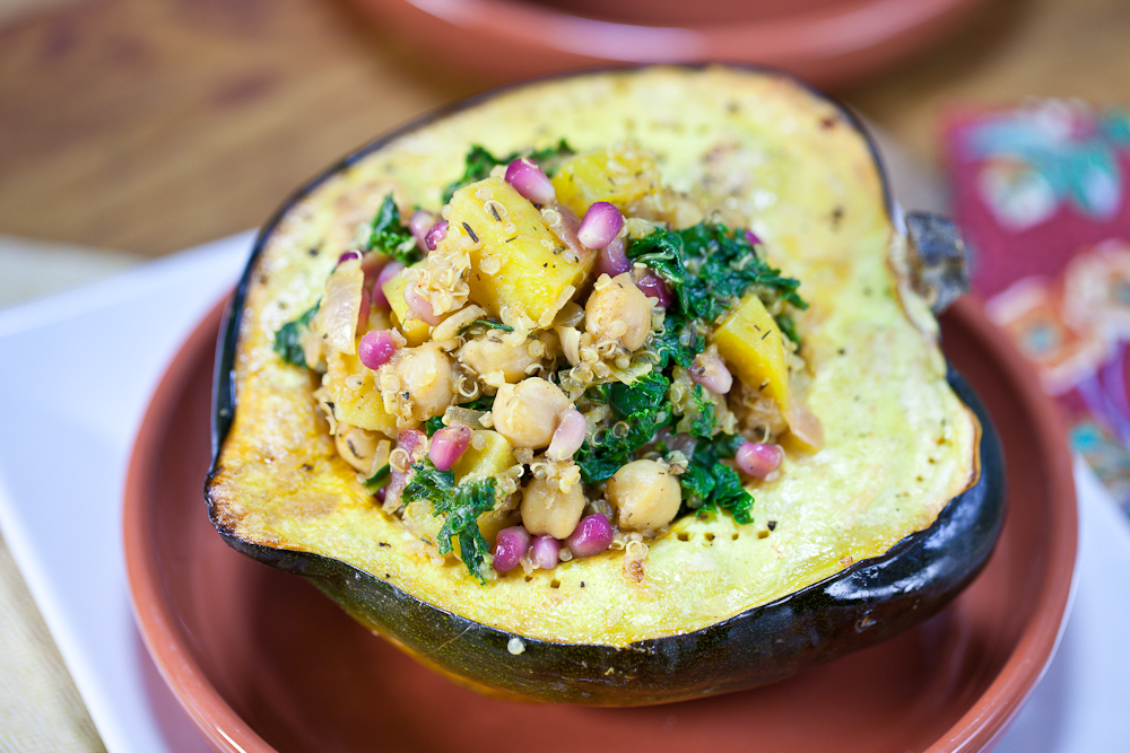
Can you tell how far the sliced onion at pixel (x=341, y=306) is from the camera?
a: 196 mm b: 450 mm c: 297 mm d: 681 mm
a
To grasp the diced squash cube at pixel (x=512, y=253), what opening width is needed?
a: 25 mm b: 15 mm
b
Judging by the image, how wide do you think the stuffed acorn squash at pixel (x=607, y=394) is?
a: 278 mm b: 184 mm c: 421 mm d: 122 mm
d
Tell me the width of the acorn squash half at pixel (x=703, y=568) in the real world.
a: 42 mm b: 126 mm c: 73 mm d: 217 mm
b
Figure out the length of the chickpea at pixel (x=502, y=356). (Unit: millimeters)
12 mm.
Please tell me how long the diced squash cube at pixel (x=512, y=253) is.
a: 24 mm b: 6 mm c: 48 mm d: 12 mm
a
